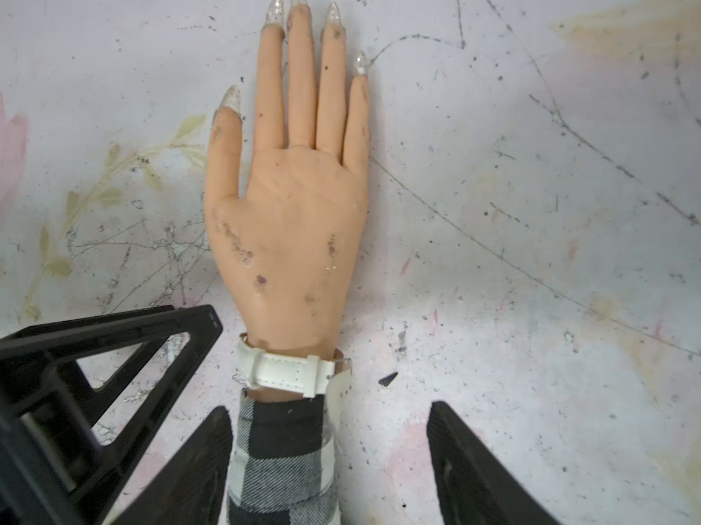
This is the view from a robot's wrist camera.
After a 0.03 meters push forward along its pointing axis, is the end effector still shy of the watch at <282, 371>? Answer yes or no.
yes
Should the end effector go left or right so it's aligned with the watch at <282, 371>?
left
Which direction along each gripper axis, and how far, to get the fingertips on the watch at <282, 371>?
left by 0.022 meters; down by 0.025 meters; forward by 0.042 meters
